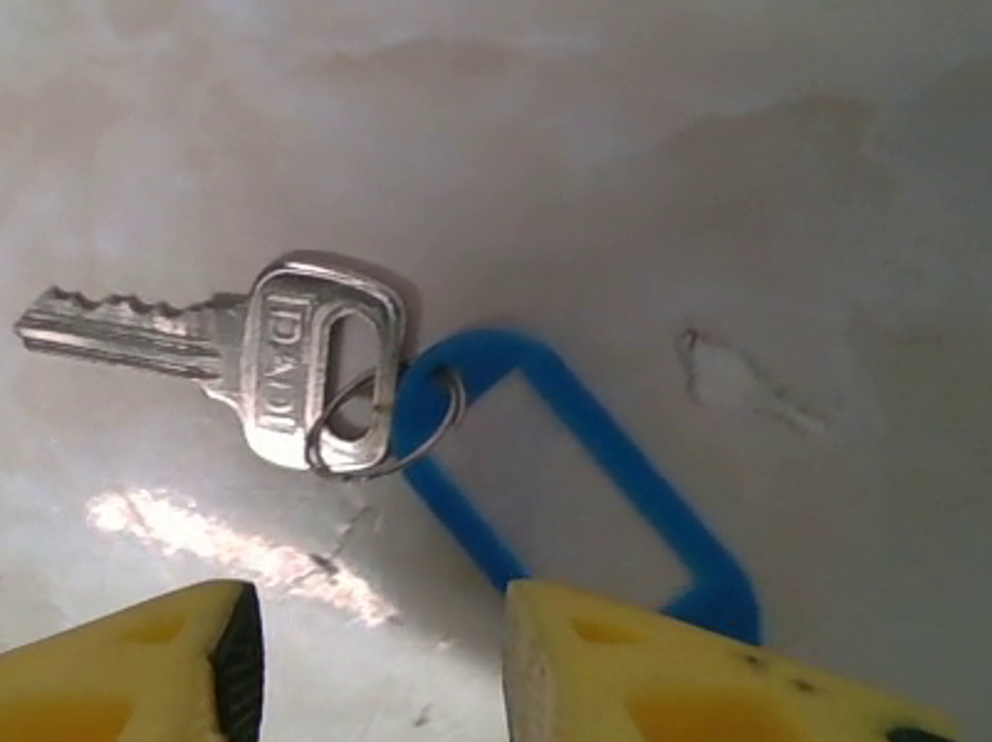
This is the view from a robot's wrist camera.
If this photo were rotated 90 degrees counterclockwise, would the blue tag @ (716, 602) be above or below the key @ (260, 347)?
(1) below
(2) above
2
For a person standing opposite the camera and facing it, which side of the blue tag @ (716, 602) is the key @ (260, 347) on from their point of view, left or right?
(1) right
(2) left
1
